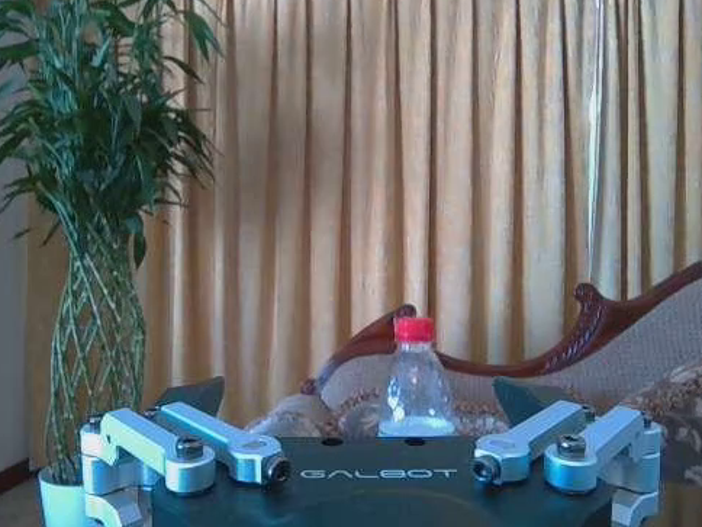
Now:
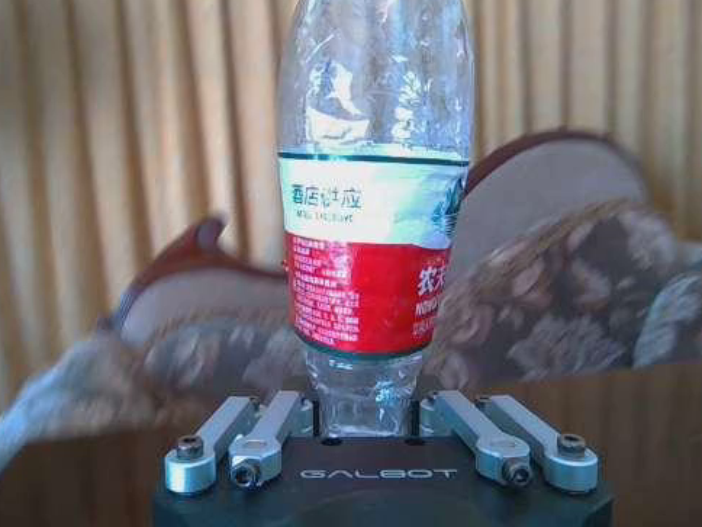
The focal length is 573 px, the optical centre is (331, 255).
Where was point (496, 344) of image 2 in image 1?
[673, 463]
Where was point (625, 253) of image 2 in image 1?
out of view
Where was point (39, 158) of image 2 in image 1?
[271, 245]
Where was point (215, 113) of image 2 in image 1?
[416, 216]
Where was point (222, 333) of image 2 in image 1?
hidden
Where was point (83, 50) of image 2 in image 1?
[314, 161]
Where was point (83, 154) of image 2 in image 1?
[305, 244]
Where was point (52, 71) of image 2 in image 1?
[289, 178]
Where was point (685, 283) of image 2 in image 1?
out of view
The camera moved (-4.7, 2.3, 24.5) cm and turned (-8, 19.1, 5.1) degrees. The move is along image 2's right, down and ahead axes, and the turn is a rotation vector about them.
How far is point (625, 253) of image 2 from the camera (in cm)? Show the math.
In image 1: out of view, so can't triangulate
Depth ~ 148.0 cm
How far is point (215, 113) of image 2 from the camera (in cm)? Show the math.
In image 1: (416, 216)
Lens distortion: small
With the camera's turn undone = (416, 216) rotated by (8, -19.1, -5.1) degrees = (215, 134)
Parallax in y = 134 - 113 = 21 px
Pixels from centre = 134 - 255 = -121 px
Depth = (focal length * move down - pixels from centre * move ahead) / parallax = (573 * 2.3 - (-121) * 24.5) / 21 = (1317.9 - (-2964.5)) / 21 = 4282.4 / 21 = 203.9 cm
